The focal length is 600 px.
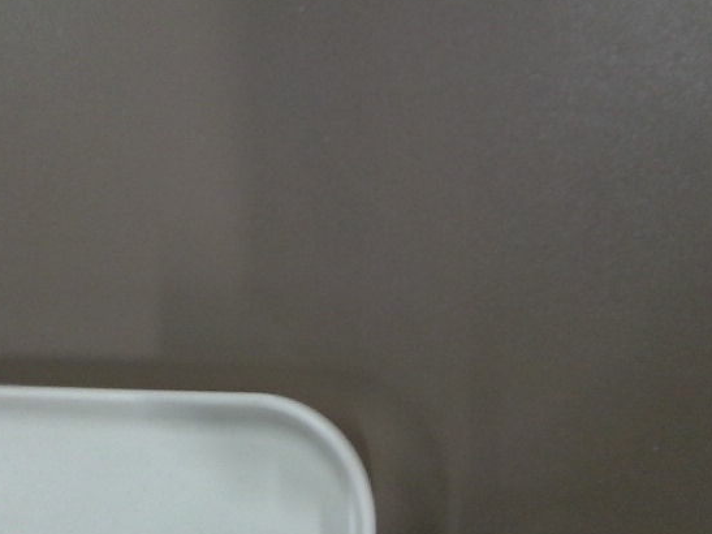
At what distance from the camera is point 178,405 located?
181mm

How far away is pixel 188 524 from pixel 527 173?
0.146 m

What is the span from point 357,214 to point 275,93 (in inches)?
1.84

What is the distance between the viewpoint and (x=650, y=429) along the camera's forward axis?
0.158 metres

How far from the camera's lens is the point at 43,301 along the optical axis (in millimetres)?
205

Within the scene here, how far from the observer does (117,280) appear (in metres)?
0.199

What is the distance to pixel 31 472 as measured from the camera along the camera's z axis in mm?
194

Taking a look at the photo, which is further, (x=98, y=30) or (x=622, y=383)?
(x=98, y=30)

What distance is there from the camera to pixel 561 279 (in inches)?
6.52

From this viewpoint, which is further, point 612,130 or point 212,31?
point 212,31

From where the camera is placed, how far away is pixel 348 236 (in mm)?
181

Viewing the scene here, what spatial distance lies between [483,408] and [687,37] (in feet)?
0.376

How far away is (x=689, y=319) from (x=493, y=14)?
100 mm

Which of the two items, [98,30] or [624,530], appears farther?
[98,30]

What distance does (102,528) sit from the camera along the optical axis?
0.189 metres

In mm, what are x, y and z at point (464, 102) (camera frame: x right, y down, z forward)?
(31, -48, 175)

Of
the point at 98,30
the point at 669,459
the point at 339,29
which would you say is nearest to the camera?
the point at 669,459

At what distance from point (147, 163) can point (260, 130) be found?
40 millimetres

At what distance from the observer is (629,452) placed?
15.9cm

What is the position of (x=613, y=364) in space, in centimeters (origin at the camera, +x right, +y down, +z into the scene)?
(7.0, 2.6, 16.1)

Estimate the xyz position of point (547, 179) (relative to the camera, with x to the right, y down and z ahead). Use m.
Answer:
(0.053, -0.025, 0.168)

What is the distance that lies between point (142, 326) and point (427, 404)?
0.312 ft

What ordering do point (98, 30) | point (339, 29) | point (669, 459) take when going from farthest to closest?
point (98, 30), point (339, 29), point (669, 459)
